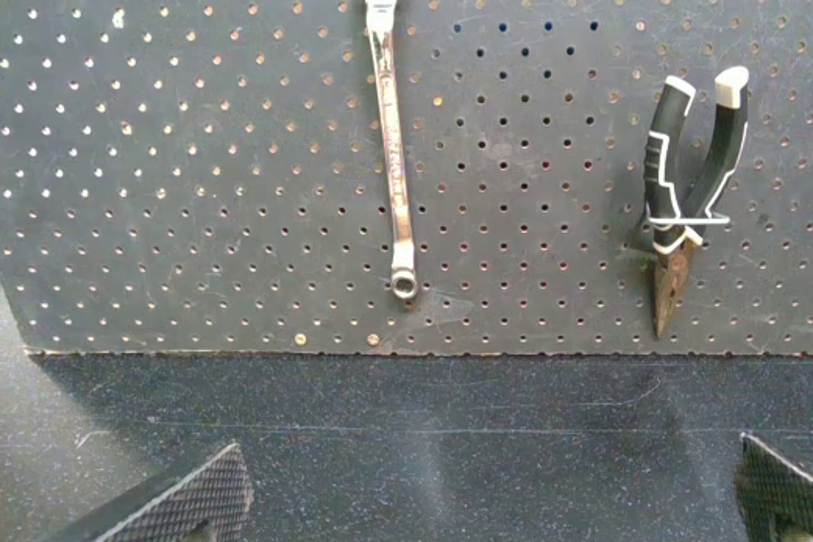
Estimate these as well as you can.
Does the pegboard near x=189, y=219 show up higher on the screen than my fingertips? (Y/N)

Y.

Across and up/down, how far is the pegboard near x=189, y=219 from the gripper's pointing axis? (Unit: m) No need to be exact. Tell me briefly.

It's 0.21 m left and 0.04 m down.

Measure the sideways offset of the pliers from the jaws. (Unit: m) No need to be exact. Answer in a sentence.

I need to move sideways to line up with the pliers, and the move is 0.11 m right.

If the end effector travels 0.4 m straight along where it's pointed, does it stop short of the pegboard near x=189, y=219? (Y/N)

N.

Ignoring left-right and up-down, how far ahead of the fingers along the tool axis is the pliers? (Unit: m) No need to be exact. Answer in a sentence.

Depth-wise, along the approach, the pliers lie in front of the fingers by 0.23 m.

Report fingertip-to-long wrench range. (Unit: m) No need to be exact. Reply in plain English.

Straight-line range from the fingertips to the long wrench: 0.24 m.

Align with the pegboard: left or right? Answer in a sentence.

In the photo, the pegboard is found to the left of the gripper.

